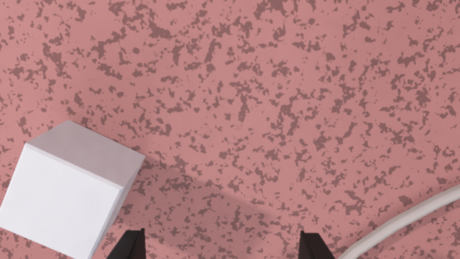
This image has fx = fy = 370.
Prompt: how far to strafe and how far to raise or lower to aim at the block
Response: left: 5.3 centimeters / up: 2.1 centimeters

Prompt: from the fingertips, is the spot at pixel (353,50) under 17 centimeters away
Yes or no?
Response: yes

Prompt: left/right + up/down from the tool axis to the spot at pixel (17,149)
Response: left: 9.0 centimeters / up: 2.2 centimeters

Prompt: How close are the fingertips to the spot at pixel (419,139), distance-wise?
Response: about 9.7 centimeters

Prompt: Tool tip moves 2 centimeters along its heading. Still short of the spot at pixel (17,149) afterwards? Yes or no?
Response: yes

